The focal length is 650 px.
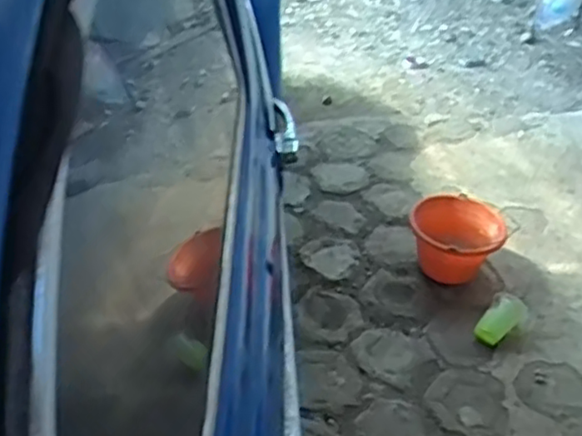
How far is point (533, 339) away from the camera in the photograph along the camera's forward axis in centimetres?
161.7

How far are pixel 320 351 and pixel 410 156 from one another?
0.858m

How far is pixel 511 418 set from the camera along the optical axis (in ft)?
4.794

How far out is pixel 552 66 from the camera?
8.536ft

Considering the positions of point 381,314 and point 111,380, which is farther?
point 111,380

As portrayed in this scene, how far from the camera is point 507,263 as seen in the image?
180.7 centimetres

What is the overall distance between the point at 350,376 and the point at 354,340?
9.7 centimetres

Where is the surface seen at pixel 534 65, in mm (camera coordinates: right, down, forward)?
(975, -612, 2681)

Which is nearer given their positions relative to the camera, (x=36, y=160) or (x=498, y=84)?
(x=36, y=160)

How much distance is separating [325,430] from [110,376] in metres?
0.978

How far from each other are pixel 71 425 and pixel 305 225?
100.1 centimetres

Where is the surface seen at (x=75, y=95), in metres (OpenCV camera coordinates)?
(-0.091, -0.052, 0.272)

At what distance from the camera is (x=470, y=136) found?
2.250 meters

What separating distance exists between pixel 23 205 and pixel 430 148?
209.6 cm

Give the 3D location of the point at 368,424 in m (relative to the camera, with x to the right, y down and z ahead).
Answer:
(0.170, 0.455, 1.449)

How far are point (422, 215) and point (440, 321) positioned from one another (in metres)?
0.287

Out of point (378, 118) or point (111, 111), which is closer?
point (378, 118)

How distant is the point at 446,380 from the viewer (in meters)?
1.540

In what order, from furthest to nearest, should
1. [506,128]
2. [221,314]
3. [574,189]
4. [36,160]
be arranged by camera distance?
[506,128]
[574,189]
[221,314]
[36,160]

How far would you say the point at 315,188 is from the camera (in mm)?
2074

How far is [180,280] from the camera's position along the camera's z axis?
1.738 meters

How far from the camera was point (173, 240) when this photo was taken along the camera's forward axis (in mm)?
2322

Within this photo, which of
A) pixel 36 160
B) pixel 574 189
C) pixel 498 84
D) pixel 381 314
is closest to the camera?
pixel 36 160
